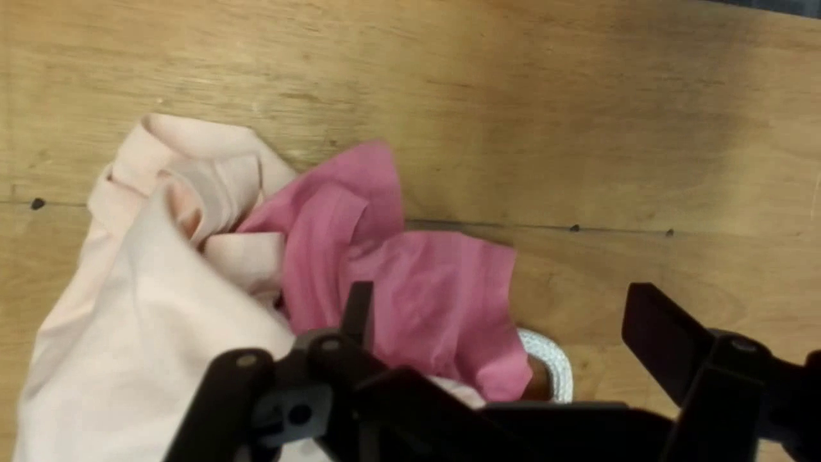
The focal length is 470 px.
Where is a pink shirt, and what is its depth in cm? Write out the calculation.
Location: (416, 289)
Edge pixels: (281, 190), (526, 391)
Size in the image = √((526 - 281)² + (391 - 190)²) = 317 px
Physical size ≈ 18.4 cm
Depth = focal length · physical size / size in the image = 470 · 18.4 / 317 = 27.3 cm
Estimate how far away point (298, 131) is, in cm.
24.8
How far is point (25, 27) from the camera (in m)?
0.218
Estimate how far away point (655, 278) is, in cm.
30.7
